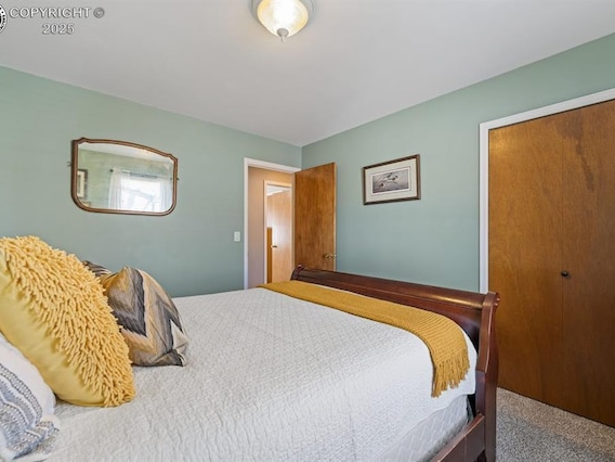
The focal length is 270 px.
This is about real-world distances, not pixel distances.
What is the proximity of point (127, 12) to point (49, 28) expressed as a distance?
58 centimetres

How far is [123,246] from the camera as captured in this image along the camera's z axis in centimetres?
257

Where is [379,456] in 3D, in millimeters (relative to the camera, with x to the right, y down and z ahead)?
(232, 718, 858)

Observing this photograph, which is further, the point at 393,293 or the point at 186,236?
the point at 186,236

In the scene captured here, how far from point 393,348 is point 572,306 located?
1.61 meters

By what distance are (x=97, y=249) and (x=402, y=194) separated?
2.88 m

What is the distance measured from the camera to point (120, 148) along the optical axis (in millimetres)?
2544

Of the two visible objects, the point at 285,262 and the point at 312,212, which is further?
the point at 285,262

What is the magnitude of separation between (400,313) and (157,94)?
2.69 m

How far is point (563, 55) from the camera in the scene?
5.92 feet

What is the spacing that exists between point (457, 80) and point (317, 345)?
7.72ft

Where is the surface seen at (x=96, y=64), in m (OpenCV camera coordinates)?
(-1.55, -1.23, 2.05)

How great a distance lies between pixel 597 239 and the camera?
1.66 meters

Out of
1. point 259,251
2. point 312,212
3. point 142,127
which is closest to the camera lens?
point 142,127

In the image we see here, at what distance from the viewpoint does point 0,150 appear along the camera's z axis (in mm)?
2080

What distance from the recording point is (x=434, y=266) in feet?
8.05

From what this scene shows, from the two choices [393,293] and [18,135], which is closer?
[393,293]

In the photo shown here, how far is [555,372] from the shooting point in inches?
71.2

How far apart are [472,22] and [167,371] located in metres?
2.32

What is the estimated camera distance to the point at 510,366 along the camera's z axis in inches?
78.8

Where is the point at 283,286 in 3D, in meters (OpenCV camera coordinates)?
(-0.19, 0.44, 2.13)

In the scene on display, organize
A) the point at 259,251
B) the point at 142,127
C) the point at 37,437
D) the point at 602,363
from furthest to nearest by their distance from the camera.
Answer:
the point at 259,251 > the point at 142,127 > the point at 602,363 > the point at 37,437

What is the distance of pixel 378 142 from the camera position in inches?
116
